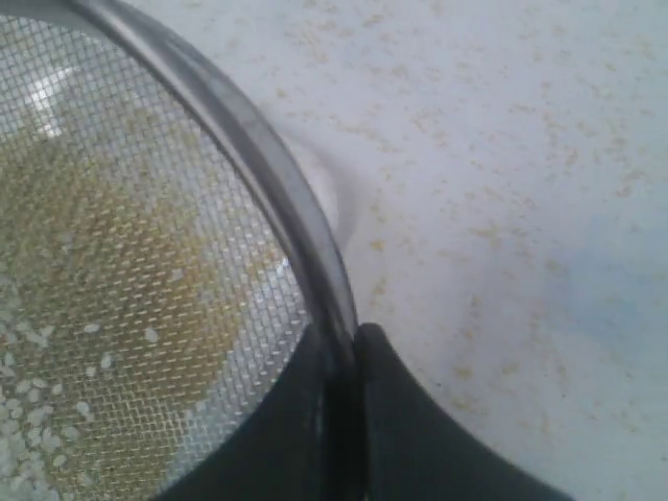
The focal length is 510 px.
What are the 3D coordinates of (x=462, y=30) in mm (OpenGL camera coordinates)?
(53, 81, -210)

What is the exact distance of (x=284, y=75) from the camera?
21.0 cm

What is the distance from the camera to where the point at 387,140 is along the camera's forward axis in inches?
8.38

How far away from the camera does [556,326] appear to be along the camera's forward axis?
0.726 feet

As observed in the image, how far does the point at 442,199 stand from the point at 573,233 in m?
0.057

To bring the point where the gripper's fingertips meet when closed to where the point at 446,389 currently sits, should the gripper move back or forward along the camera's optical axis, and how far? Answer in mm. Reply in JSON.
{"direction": "forward", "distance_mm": 103}

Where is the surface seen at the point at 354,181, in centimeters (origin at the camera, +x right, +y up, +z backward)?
(0.9, 2.0, -21.4)

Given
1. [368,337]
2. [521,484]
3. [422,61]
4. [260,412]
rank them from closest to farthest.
[521,484]
[260,412]
[368,337]
[422,61]

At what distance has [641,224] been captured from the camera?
218 millimetres

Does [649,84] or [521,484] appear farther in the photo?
[649,84]

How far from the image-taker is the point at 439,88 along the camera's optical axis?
0.212 m

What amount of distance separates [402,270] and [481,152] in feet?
0.194

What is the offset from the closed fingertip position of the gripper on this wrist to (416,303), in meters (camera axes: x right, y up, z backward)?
(0.034, 0.002, -0.100)

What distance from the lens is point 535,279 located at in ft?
0.720

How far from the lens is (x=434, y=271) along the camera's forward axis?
0.219 m

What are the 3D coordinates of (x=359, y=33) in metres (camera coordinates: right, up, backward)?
(0.011, 0.080, -0.210)

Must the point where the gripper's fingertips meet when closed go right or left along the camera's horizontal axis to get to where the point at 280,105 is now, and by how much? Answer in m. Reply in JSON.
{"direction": "left", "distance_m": 0.023}

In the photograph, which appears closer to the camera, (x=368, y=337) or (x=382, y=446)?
(x=382, y=446)

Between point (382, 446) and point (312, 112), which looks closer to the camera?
point (382, 446)

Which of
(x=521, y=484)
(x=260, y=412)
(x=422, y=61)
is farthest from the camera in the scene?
(x=422, y=61)

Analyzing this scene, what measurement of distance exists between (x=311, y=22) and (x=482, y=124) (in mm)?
81

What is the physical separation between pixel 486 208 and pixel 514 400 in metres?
0.084

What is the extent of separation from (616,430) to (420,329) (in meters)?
0.097

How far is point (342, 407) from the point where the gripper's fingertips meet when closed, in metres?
0.022

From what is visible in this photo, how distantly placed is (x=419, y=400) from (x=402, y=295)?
138 mm

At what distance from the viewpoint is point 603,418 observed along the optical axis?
0.225 meters

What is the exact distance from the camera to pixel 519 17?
21.0cm
